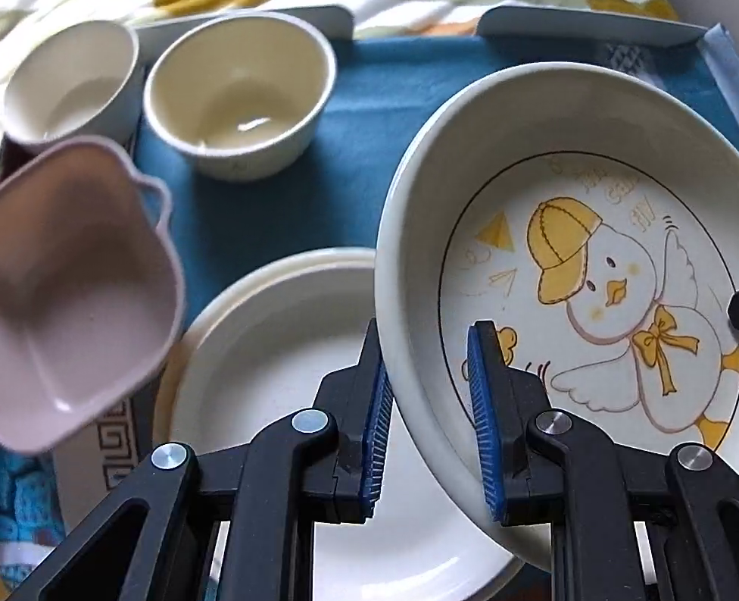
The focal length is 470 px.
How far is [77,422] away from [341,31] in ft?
1.04

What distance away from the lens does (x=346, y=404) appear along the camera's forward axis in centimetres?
9.3

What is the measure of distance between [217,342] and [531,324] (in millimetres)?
144

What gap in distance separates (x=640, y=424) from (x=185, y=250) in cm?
25.4

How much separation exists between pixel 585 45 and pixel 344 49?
0.727 feet

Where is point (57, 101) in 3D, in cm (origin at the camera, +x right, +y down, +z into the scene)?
(-24.6, -13.4, 27.5)

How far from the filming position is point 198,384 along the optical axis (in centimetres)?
20.7

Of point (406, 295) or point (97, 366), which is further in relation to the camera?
point (97, 366)

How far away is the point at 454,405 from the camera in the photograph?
0.12 m

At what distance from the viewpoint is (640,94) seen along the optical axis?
140 millimetres

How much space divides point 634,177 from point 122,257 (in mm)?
280

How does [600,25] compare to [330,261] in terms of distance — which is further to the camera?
[600,25]

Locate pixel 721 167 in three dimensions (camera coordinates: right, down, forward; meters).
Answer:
(0.137, -0.047, 0.139)

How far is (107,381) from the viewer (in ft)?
0.80

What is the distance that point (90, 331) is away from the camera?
0.25m

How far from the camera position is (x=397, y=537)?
0.21 meters

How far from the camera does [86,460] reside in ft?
0.75

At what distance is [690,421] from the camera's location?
13.2 centimetres

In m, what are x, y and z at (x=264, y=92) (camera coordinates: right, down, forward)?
(-0.075, -0.137, 0.289)

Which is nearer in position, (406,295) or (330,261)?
(406,295)

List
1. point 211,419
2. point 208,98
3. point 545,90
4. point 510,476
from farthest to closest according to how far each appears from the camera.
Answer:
point 208,98 → point 211,419 → point 545,90 → point 510,476

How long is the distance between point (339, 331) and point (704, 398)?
0.17m

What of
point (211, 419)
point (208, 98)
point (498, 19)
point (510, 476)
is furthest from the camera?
point (498, 19)
